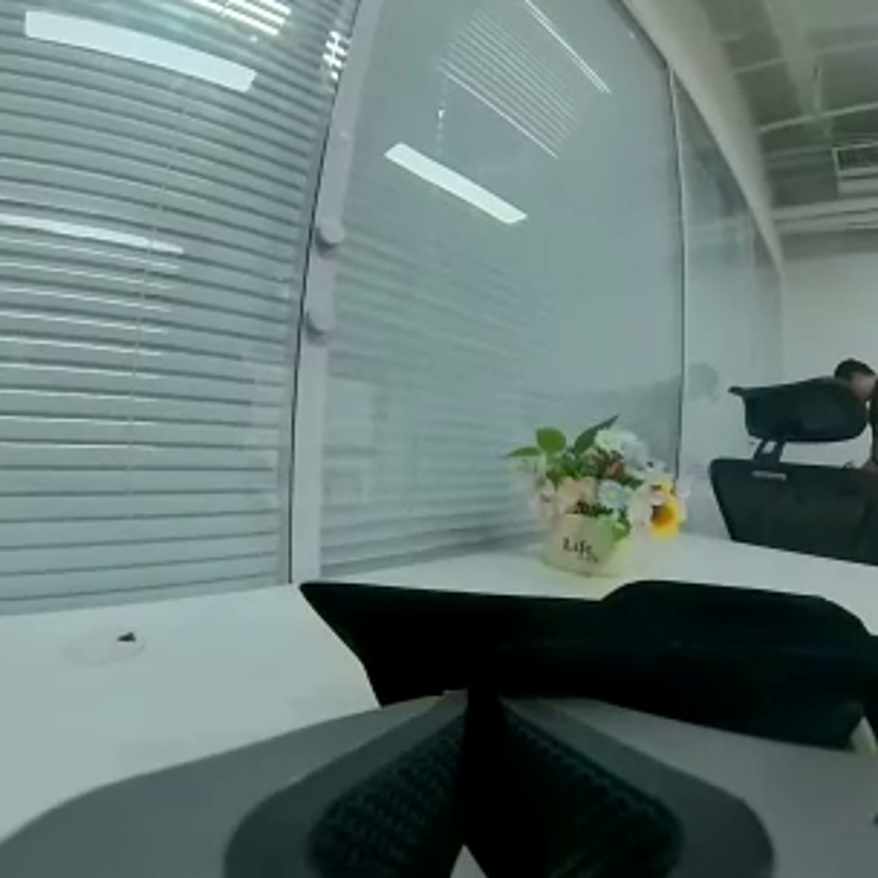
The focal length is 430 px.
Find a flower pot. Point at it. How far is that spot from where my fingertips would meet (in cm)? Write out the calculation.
Where the fingertips would meet: pixel (502, 668), depth: about 11.0 cm
Flower pot: pixel (587, 547), depth: about 54.9 cm
Forward = object depth - fingertip depth = 54.9 - 11.0 = 43.9 cm
Right of the fingertips: about 14.1 cm
Down from the fingertips: about 4.9 cm
Total distance = sqrt(forward^2 + right^2 + down^2) = sqrt(43.9^2 + 14.1^2 + 4.9^2) = 46.4 cm
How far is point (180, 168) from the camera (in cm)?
32.5
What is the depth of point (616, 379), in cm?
92.0
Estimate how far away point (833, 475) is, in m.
0.76
